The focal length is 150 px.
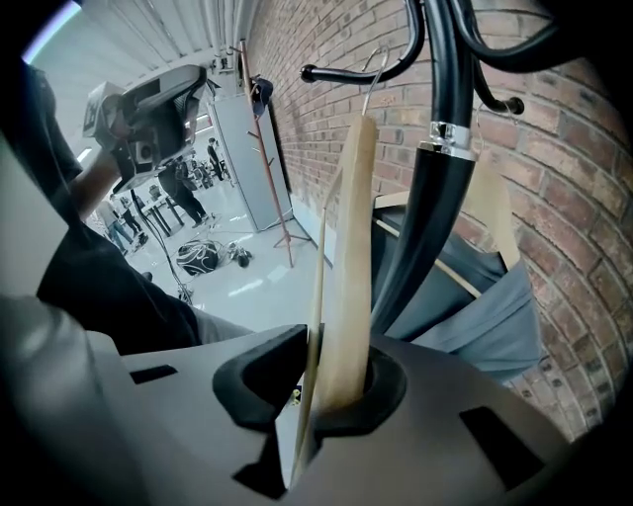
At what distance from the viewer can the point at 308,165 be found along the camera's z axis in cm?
102.7

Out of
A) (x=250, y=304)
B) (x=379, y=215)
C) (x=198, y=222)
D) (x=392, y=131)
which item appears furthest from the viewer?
(x=198, y=222)

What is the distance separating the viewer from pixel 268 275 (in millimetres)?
1332

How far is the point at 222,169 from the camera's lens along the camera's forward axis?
331.9 cm

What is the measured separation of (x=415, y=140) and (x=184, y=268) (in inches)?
76.68

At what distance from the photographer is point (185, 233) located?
2247 millimetres

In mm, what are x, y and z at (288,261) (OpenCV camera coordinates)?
(-264, 105, 1431)

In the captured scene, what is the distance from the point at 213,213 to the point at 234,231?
1.160 meters

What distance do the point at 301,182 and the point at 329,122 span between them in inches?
29.81

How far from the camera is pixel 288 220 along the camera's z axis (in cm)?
198.1

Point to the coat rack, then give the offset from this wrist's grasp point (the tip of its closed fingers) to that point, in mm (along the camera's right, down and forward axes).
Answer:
(434, 188), offset (100, -102, -13)

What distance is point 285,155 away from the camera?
1.434m

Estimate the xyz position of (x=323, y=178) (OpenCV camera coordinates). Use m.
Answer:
(0.054, -0.460, 0.894)

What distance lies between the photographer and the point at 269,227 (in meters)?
1.883

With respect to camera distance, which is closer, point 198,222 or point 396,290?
point 396,290

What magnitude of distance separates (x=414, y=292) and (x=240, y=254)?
1.581 metres

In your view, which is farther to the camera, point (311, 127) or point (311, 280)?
point (311, 280)

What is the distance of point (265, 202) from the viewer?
1.663 meters

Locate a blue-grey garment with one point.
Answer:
(494,307)
